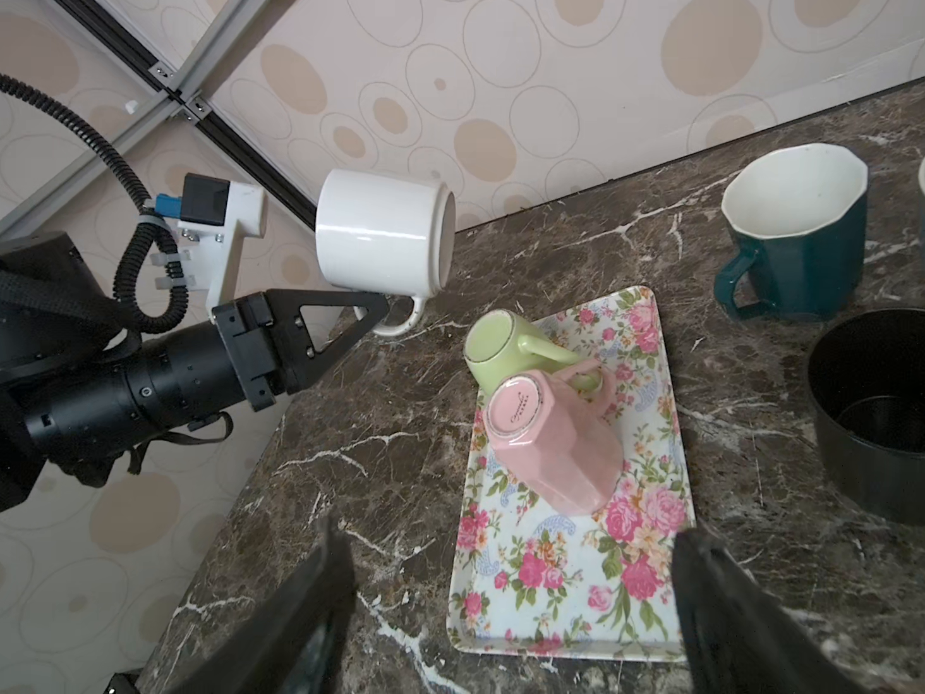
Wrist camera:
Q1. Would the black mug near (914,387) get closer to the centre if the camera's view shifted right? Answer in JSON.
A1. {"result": "yes"}

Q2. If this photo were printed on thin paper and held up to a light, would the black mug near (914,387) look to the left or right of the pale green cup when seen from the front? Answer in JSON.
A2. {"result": "right"}

